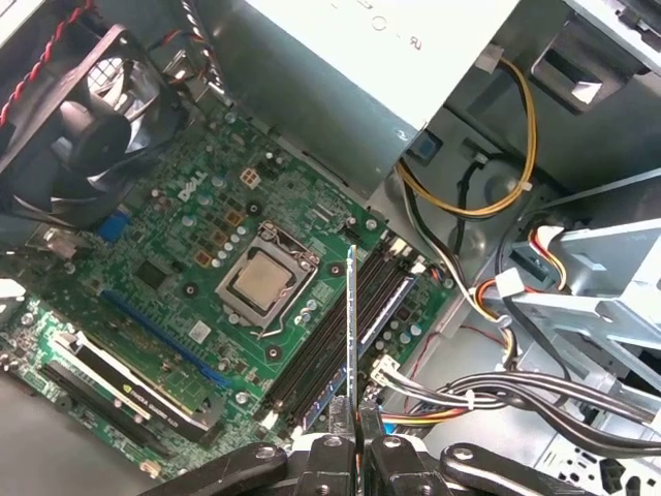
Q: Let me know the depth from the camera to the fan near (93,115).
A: 7.4 in.
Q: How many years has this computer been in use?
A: The photo can't show how long the computer has been in use.
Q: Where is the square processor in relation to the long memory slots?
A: The processor is on the green board, right next to the memory slots.
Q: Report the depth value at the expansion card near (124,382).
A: 8.8 in.
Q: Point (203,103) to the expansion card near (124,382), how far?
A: 7.6 in.
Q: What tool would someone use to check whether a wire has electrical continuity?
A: A multimeter
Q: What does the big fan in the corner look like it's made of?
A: Black plastic
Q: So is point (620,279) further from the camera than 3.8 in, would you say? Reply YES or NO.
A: YES.
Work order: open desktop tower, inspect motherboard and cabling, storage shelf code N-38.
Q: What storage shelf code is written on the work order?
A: The storage shelf code is N-38.
